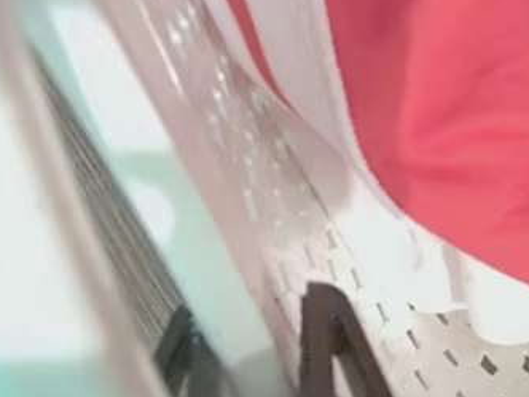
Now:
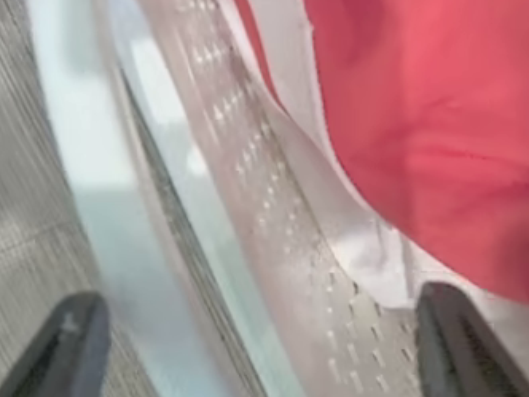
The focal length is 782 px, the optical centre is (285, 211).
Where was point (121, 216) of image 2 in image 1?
moved
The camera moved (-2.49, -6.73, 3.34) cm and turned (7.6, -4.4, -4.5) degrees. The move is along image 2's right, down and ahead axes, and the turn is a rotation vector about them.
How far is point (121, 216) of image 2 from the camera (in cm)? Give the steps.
Same point in image 1: it moved, so can't triangulate
Depth ≈ 11.3 cm
